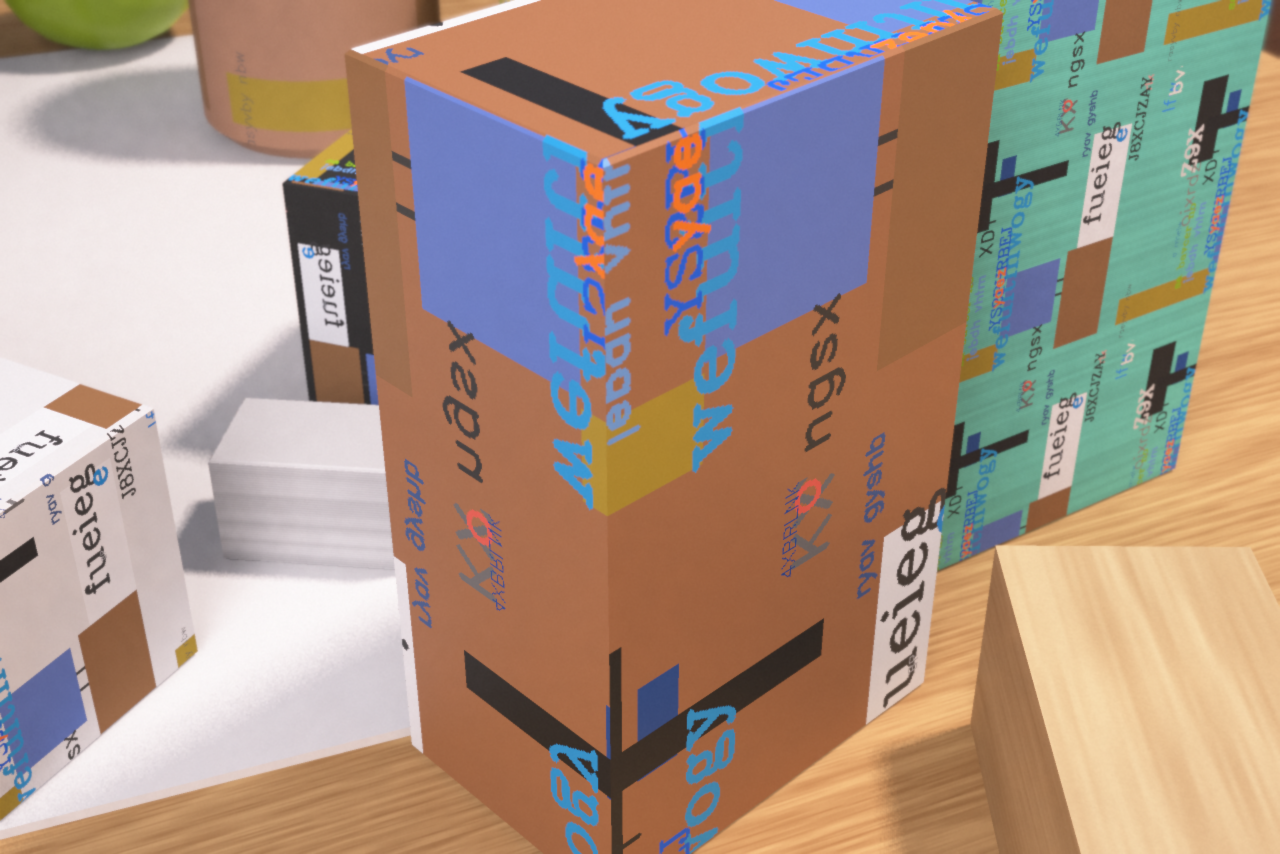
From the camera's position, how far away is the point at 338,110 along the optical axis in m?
0.584

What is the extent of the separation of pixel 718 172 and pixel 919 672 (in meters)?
0.153

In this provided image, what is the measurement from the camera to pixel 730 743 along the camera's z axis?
1.054 ft

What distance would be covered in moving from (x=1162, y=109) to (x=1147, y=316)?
5.4cm

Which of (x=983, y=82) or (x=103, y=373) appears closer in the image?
(x=983, y=82)

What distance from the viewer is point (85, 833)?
0.333 m

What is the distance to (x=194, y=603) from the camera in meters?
0.389

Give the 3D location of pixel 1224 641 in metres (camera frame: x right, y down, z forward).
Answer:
(0.106, 0.039, 0.309)

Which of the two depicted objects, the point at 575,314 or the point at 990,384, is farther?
the point at 990,384

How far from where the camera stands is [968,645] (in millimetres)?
380

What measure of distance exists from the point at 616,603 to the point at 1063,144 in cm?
15.0

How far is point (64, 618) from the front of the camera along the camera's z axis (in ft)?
1.090

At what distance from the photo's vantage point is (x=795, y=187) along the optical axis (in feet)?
0.875

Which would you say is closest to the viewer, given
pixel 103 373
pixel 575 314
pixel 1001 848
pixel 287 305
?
pixel 575 314

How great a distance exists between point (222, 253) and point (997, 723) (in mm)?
310

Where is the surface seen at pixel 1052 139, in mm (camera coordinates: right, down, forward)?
(86, -60, 353)

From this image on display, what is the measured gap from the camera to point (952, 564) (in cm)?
40.5
